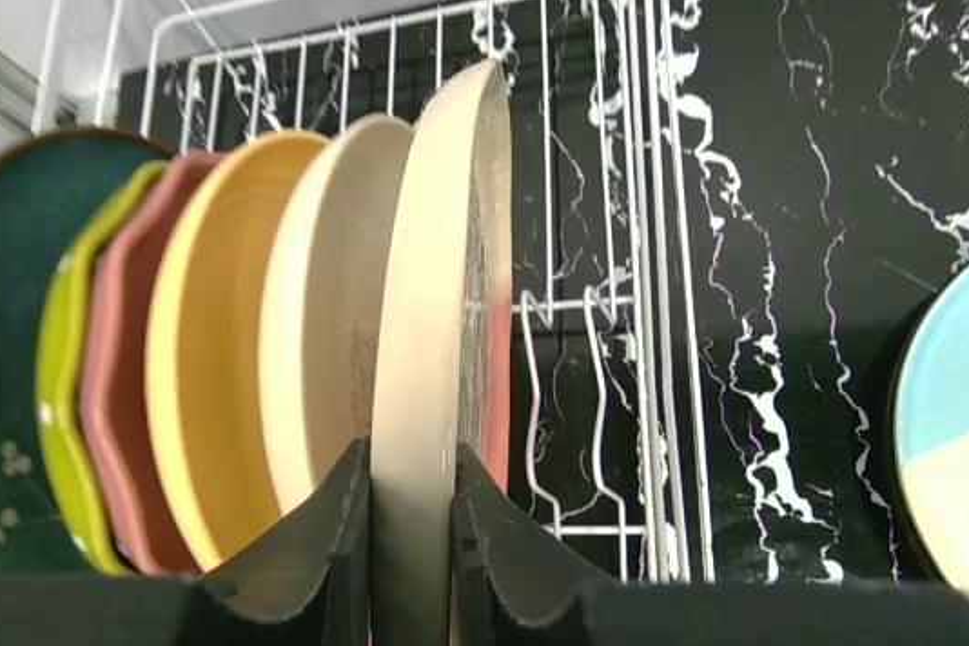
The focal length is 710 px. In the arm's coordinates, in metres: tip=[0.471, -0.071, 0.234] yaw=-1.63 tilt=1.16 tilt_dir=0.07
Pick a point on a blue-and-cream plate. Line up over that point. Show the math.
Blue-and-cream plate: at (953, 418)
Where the gripper would land: (538, 526)
Error right in the image ≈ 0.174 m
Error up in the image ≈ 0.039 m
Image right, in the arm's axes = (cos(yaw), sin(yaw)) = (cos(-1.63), sin(-1.63)) = (-0.059, -0.998)
Image up, in the arm's axes = (-sin(yaw), cos(yaw)) = (0.998, -0.059)
Move = error right · image right + error up · image up = 0.174 · (-0.059, -0.998) + 0.039 · (0.998, -0.059) = (0.029, -0.176) m
Target = tip + move = (0.471, -0.071) + (0.029, -0.176) = (0.500, -0.247) m
Distance to move = √(0.029² + (-0.176)²) = 0.178 m
Lined up before moving (within 0.02 m)? 0.178 ≥ 0.02, so no
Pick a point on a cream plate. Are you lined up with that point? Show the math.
Cream plate: at (432, 254)
Where the gripper would land: (538, 526)
Error right in the image ≈ 0.013 m (measured parallel to the ground, though from here the point appears left of the landing spot)
Error up in the image ≈ 0.029 m
Image right, in the arm's axes = (cos(yaw), sin(yaw)) = (cos(-1.63), sin(-1.63)) = (-0.059, -0.998)
Image up, in the arm's axes = (-sin(yaw), cos(yaw)) = (0.998, -0.059)
Move = error right · image right + error up · image up = 0.013 · (-0.059, -0.998) + 0.029 · (0.998, -0.059) = (0.028, -0.015) m
Target = tip + move = (0.471, -0.071) + (0.028, -0.015) = (0.499, -0.086) m
Distance to move = √(0.028² + (-0.015)²) = 0.032 m
Lined up (within 0.02 m)? 0.032 ≥ 0.02, so no
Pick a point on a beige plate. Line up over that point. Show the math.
Beige plate: at (441, 289)
Where the gripper would land: (538, 526)
Error right in the image ≈ 0.015 m (measured parallel to the ground, though from here the point appears left of the landing spot)
Error up in the image ≈ 0.022 m
Image right, in the arm's axes = (cos(yaw), sin(yaw)) = (cos(-1.63), sin(-1.63)) = (-0.059, -0.998)
Image up, in the arm's axes = (-sin(yaw), cos(yaw)) = (0.998, -0.059)
Move = error right · image right + error up · image up = 0.015 · (-0.059, -0.998) + 0.022 · (0.998, -0.059) = (0.021, -0.016) m
Target = tip + move = (0.471, -0.071) + (0.021, -0.016) = (0.492, -0.087) m
Distance to move = √(0.021² + (-0.016)²) = 0.026 m
Lined up before moving (within 0.02 m)? 0.026 ≥ 0.02, so no
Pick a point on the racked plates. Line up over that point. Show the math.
Racked plates: at (215, 345)
Where the gripper would land: (538, 526)
Error right in the image ≈ -0.074 m
Error up in the image ≈ 0.042 m
Image right, in the arm's axes = (cos(yaw), sin(yaw)) = (cos(-1.63), sin(-1.63)) = (-0.059, -0.998)
Image up, in the arm's axes = (-sin(yaw), cos(yaw)) = (0.998, -0.059)
Move = error right · image right + error up · image up = -0.074 · (-0.059, -0.998) + 0.042 · (0.998, -0.059) = (0.046, 0.071) m
Target = tip + move = (0.471, -0.071) + (0.046, 0.071) = (0.517, 0.000) m
Distance to move = √(0.046² + 0.071²) = 0.085 m
Lined up before moving (within 0.02 m)? 0.085 ≥ 0.02, so no
